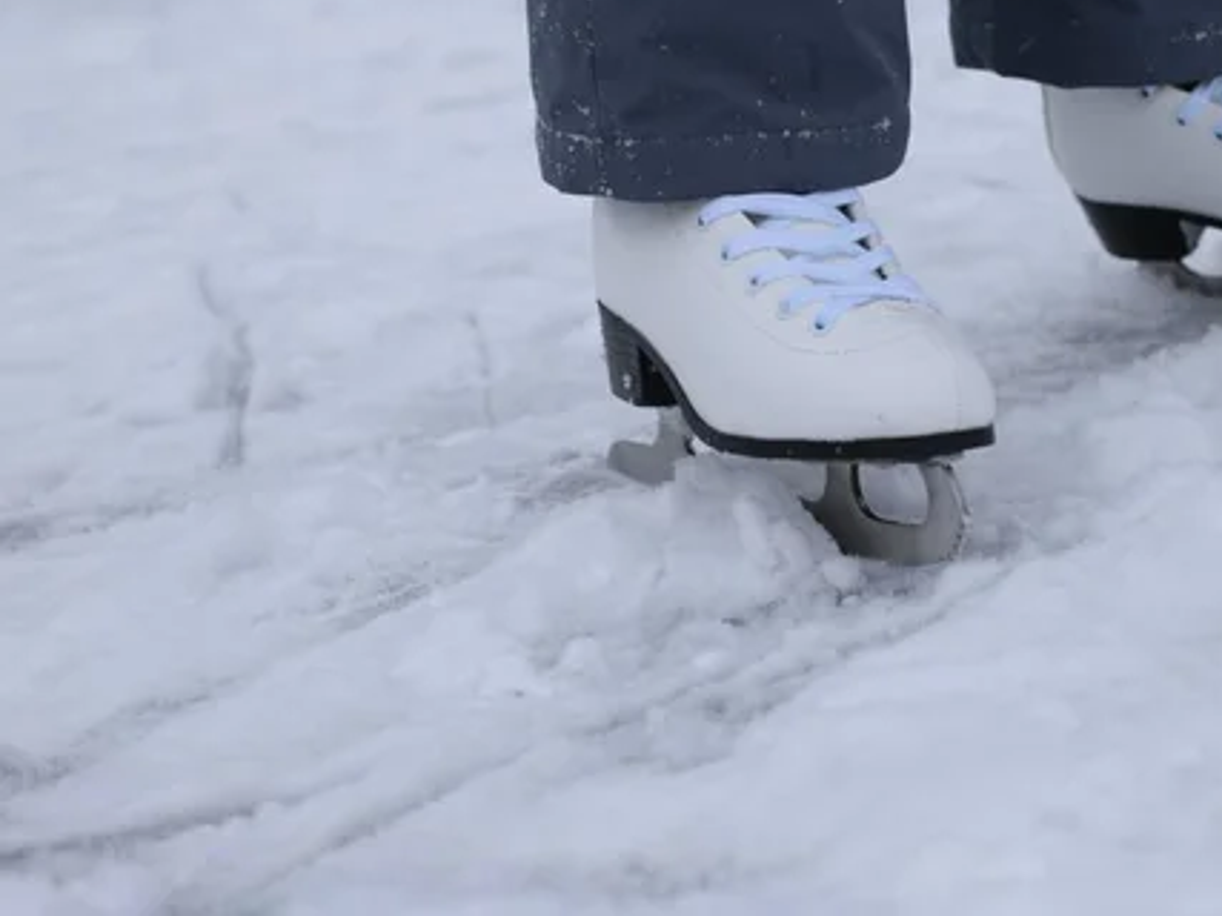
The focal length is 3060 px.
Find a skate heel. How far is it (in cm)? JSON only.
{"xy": [1140, 233], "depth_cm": 162.7}
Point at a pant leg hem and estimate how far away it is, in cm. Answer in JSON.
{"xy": [719, 161], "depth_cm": 137.3}
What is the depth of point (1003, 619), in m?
1.296
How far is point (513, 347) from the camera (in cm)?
169.7
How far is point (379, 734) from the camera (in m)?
1.255
